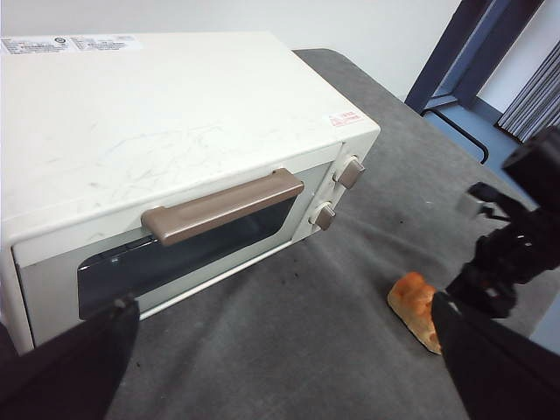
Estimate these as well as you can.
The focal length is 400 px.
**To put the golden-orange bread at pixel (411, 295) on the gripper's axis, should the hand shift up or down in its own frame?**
down

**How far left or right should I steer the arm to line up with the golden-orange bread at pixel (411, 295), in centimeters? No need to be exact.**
16cm right

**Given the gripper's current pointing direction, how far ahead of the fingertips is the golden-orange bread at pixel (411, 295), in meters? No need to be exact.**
~0.34m

